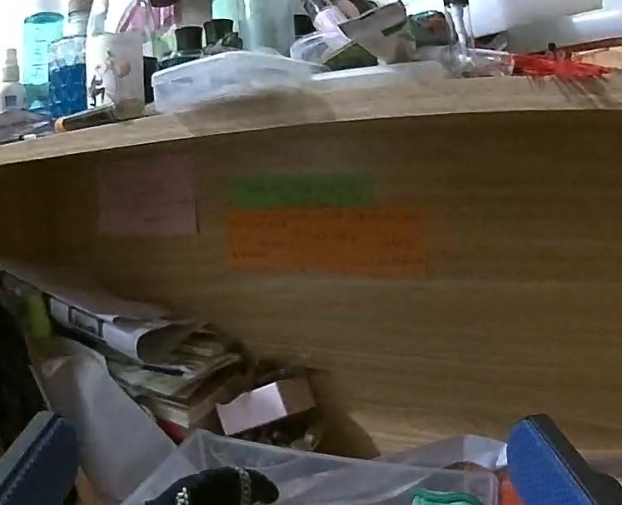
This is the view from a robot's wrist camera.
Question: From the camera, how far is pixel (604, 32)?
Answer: About 8.4 inches

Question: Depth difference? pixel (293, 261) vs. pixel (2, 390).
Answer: About 4.4 inches

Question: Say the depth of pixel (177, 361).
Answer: About 18.9 inches

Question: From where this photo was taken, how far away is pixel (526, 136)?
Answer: About 15.4 inches

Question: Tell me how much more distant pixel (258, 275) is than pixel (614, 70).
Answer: About 13.5 inches

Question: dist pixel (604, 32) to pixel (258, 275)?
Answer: About 15.5 inches

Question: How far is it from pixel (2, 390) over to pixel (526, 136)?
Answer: About 19.9 inches

